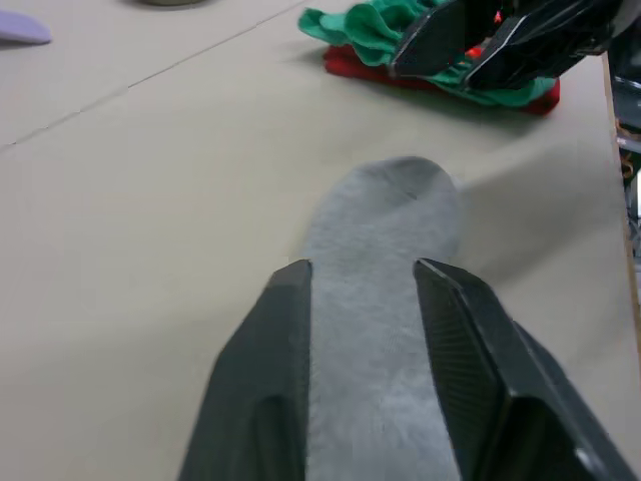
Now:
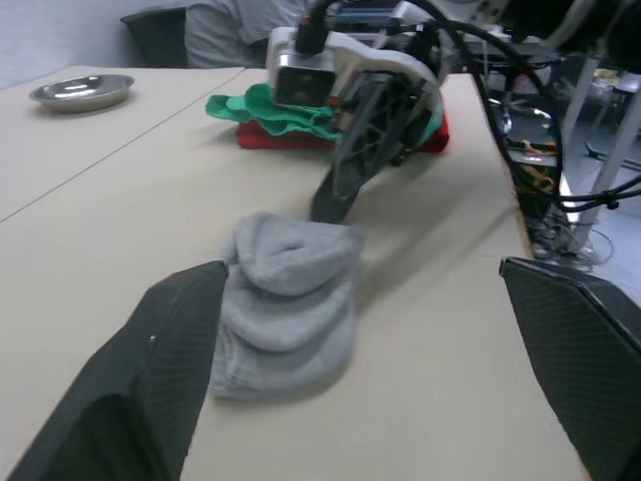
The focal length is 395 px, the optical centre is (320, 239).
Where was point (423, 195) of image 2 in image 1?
[518, 162]
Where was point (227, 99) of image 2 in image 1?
[321, 16]
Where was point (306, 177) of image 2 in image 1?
[395, 118]
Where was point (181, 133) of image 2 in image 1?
[267, 46]
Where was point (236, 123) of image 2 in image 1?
[327, 45]
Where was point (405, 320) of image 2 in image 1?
hidden
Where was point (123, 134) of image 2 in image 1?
[208, 37]
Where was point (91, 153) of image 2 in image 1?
[176, 52]
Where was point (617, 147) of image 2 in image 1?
out of view
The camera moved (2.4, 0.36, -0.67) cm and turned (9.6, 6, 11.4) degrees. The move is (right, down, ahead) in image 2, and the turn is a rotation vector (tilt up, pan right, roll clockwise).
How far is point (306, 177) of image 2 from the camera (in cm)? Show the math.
Same point in image 1: (395, 118)
Lens distortion: small
With the camera's turn undone = (395, 118) rotated by (-9.6, -6, -11.4) degrees = (333, 180)
Disparity in x = 333 - 306 = 27 px
Pixels from centre = 333 - 320 = 13 px
Depth = (focal length · move right - pixels from centre · move ahead) / disparity = (395 · 2.4 - 13 · (-0.67)) / 27 = (948 - (-8.71)) / 27 = 956.71 / 27 = 35.4 cm
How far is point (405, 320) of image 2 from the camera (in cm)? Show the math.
Same point in image 1: hidden, so can't triangulate
Estimated depth ≈ 21.0 cm
